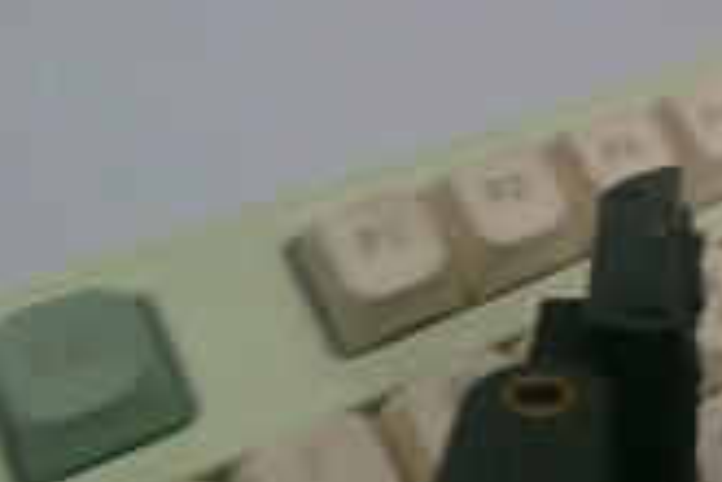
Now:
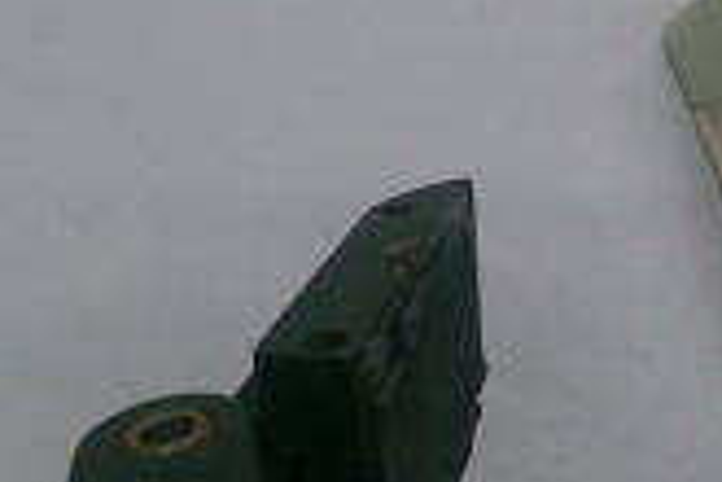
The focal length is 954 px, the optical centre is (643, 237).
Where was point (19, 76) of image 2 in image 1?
out of view
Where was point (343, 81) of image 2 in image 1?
out of view
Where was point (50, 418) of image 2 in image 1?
out of view
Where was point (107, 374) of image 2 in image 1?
out of view
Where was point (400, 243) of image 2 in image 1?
on the gripper
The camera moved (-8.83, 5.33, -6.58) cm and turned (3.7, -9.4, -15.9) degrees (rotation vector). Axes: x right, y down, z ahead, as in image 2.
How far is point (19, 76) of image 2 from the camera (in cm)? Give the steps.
In image 1: out of view, so can't triangulate
Estimated depth ≈ 17.2 cm
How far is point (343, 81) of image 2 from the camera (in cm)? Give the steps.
In image 1: out of view, so can't triangulate
Estimated depth ≈ 18.9 cm
